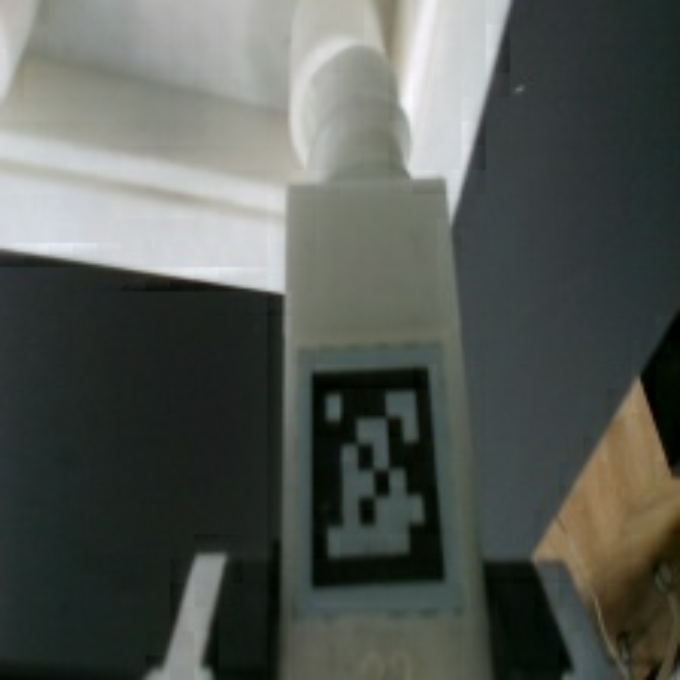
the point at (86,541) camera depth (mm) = 309
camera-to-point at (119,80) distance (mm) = 169
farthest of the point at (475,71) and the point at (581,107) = point at (581,107)
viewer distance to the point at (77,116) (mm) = 158
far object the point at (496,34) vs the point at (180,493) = point at (180,493)
